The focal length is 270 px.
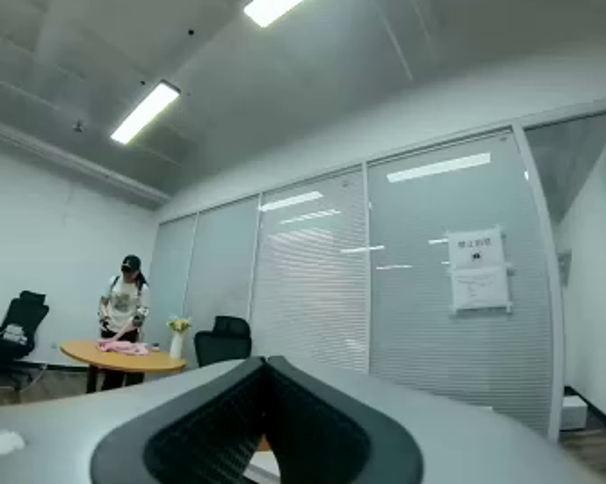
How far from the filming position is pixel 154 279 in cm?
341.8

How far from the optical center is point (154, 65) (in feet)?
7.95

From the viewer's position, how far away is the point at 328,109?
7.904 ft

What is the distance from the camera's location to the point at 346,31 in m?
2.08

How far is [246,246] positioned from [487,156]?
2.07 m

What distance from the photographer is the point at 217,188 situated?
307.4cm

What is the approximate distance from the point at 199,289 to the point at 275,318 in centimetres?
110.0

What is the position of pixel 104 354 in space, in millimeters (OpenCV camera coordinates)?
(-1342, 803, 1527)

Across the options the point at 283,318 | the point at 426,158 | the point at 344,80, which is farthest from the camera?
the point at 344,80

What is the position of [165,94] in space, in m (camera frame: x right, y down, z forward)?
(-1.110, -1.214, 1.890)

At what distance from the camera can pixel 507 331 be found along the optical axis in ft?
4.25

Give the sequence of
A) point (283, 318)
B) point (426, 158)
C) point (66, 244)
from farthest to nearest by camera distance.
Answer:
point (66, 244)
point (283, 318)
point (426, 158)

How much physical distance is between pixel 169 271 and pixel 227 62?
2.59 metres

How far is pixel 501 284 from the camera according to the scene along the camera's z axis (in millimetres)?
1363

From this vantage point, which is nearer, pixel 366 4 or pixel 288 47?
pixel 366 4

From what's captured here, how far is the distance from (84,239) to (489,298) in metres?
4.25

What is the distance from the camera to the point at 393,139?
195.3 centimetres

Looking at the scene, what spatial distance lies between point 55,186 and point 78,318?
1776 mm

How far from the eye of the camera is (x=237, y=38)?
7.085 feet

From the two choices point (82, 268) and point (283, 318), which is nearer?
point (283, 318)

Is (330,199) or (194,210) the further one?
(194,210)

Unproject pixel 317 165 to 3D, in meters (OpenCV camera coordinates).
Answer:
(0.131, -0.664, 2.312)

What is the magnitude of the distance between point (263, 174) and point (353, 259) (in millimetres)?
1333
